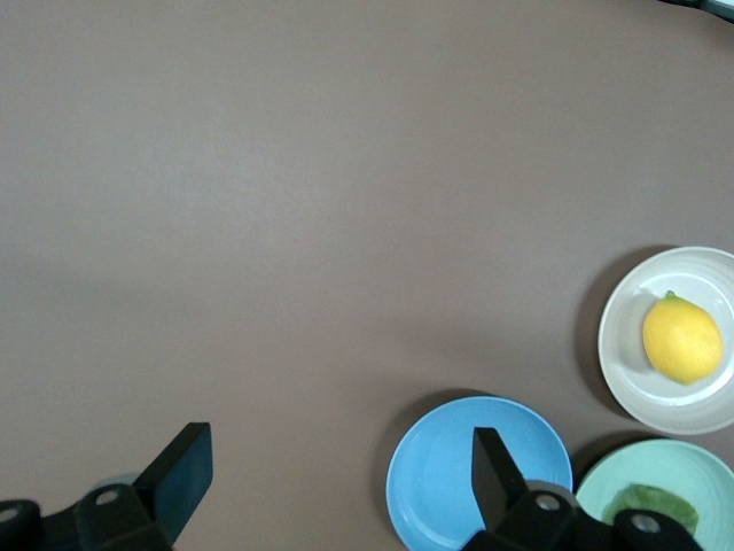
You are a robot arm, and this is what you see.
**Question:** Where in the image do you see the lemon, and how far from the camera (in centimetres)? Return JSON.
**Answer:** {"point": [681, 338], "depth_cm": 43}

**Question:** At which pixel can you see a blue plate, and how far away, in centimetres? Return JSON.
**Answer:** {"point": [436, 482], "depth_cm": 48}

